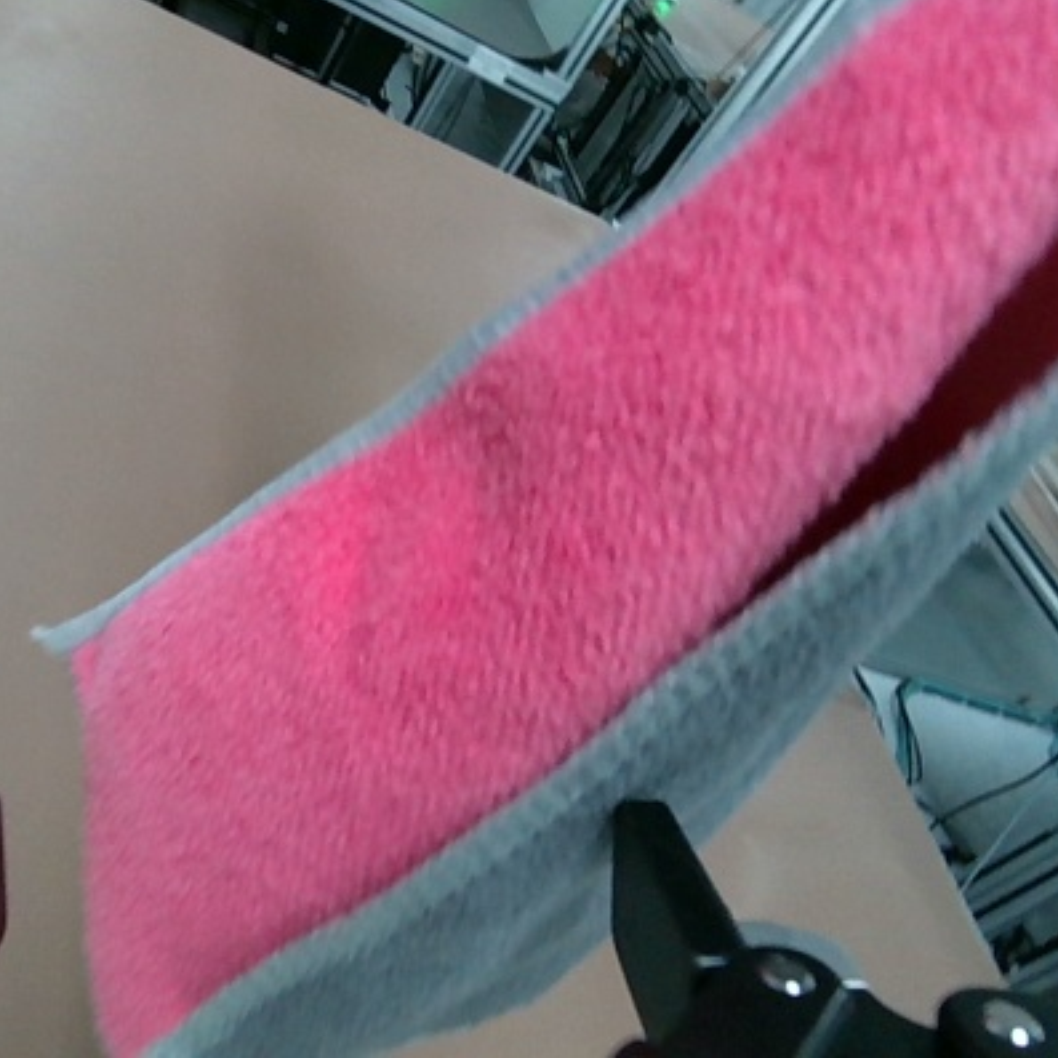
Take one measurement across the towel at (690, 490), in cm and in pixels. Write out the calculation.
Physical size ≈ 6.5 cm
Endpoints: (538, 291), (838, 682)
Size in pixels = √((838 - 538)² + (682 - 291)²) = 493 px
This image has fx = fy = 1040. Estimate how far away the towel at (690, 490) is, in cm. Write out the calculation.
Depth = focal length × physical size / size in pixels = 1040 × 6.5 / 493 = 13.7 cm
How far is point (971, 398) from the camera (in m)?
0.12
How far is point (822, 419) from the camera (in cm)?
11.8
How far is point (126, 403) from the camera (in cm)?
78.1
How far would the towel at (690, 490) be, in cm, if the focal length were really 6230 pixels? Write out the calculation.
Depth = focal length × physical size / size in pixels = 6230 × 6.5 / 493 = 82.1 cm
